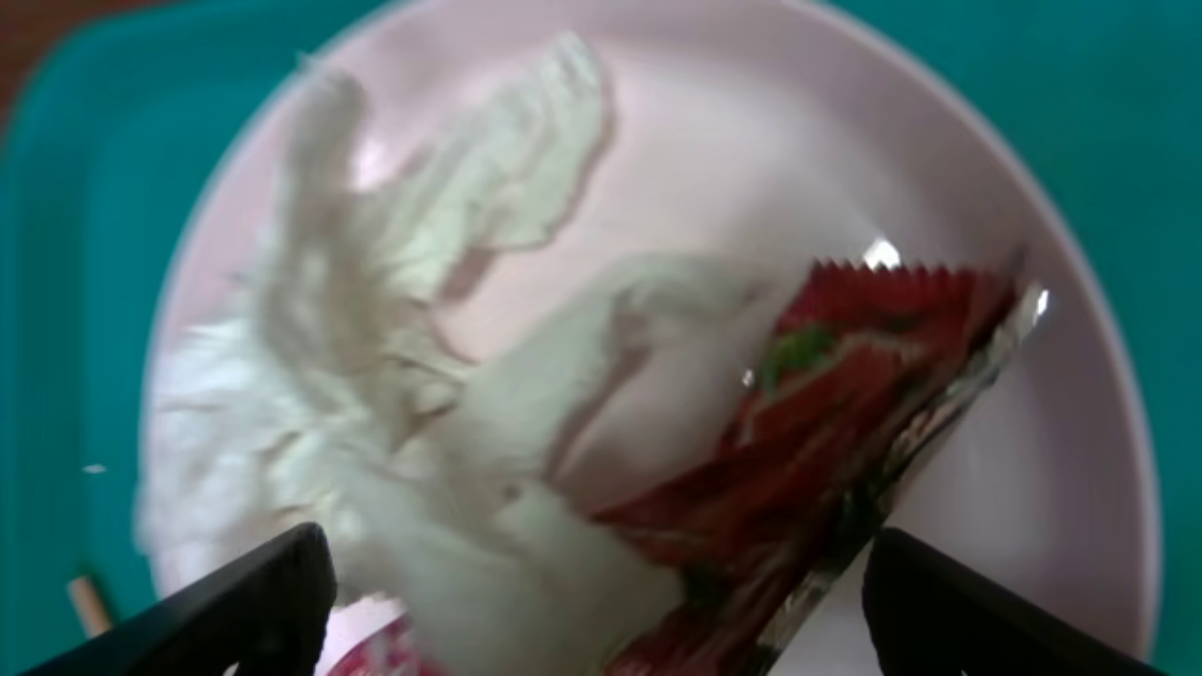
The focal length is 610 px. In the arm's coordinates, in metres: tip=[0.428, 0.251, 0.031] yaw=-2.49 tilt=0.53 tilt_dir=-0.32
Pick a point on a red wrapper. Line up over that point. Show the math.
Red wrapper: pixel (878, 331)
Where the gripper would land: (609, 543)
Gap right in the image ≈ 0.042 m
Gap up in the image ≈ 0.036 m
Image right, in the arm's axes = (cos(yaw), sin(yaw)) = (cos(-2.49), sin(-2.49)) = (-0.795, -0.606)
Image up, in the arm's axes = (-sin(yaw), cos(yaw)) = (0.606, -0.795)
Move = gap right × image right + gap up × image up = 0.042 × (-0.795, -0.606) + 0.036 × (0.606, -0.795) = (-0.012, -0.054) m
Goal = tip + move = (0.428, 0.251) + (-0.012, -0.054) = (0.416, 0.197) m
Length of the move = √((-0.012)² + (-0.054)²) = 0.055 m
Lined up before the move (within 0.02 m)? 0.055 ≥ 0.02, so no
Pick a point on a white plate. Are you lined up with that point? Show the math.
White plate: pixel (799, 151)
Where the gripper would land: (609, 543)
Gap right in the image ≈ 0.030 m
Gap up in the image ≈ 0.069 m
Image right, in the arm's axes = (cos(yaw), sin(yaw)) = (cos(-2.49), sin(-2.49)) = (-0.795, -0.606)
Image up, in the arm's axes = (-sin(yaw), cos(yaw)) = (0.606, -0.795)
Move = gap right × image right + gap up × image up = 0.030 × (-0.795, -0.606) + 0.069 × (0.606, -0.795) = (0.018, -0.073) m
Goal = tip + move = (0.428, 0.251) + (0.018, -0.073) = (0.446, 0.178) m
Length of the move = √(0.018² + (-0.073)²) = 0.075 m
Lined up (within 0.02 m)? 0.075 ≥ 0.02, so no
